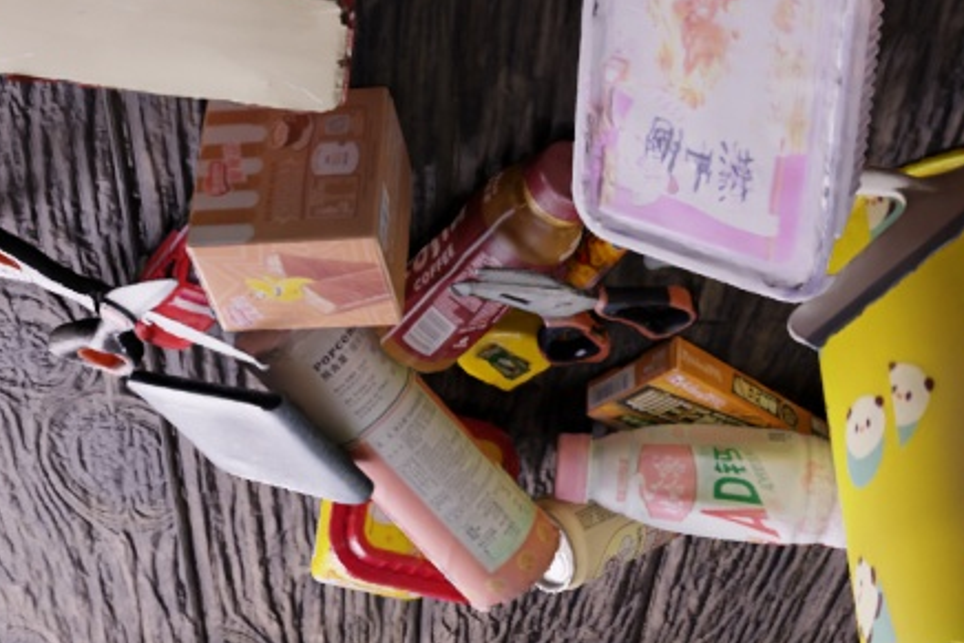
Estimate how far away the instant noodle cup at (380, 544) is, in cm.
127.5
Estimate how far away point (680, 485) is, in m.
1.168
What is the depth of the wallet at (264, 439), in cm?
111.3
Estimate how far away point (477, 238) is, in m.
1.040
